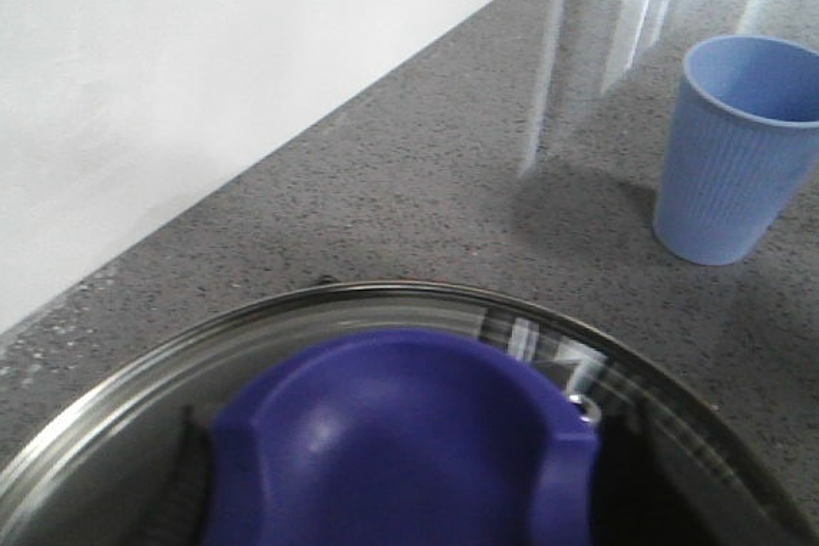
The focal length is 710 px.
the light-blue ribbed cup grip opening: 7.3cm
